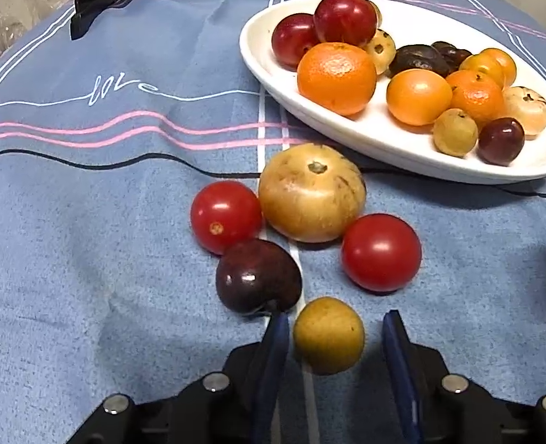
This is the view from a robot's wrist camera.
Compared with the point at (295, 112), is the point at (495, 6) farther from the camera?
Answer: yes
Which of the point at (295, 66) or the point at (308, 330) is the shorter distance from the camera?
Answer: the point at (308, 330)
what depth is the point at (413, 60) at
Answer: approximately 8.0 inches
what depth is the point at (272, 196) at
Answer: approximately 5.3 inches
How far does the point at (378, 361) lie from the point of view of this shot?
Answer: approximately 4.6 inches
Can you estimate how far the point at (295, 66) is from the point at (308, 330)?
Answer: approximately 7.2 inches
